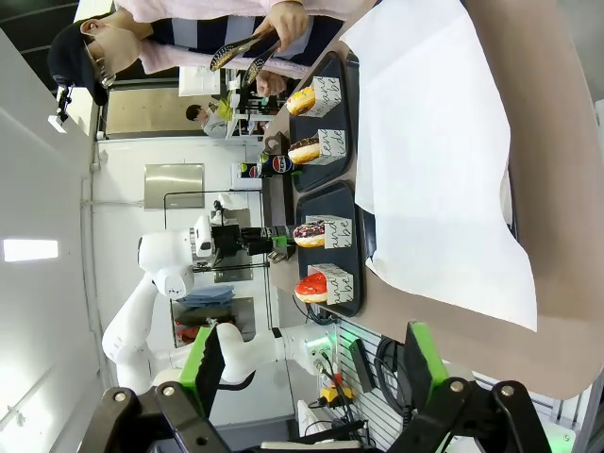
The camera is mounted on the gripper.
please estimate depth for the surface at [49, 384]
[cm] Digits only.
199.8
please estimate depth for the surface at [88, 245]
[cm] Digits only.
304.6
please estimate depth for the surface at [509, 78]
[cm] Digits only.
28.3
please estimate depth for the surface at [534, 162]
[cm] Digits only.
27.2
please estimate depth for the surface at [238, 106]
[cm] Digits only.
265.2
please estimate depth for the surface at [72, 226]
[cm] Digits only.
276.7
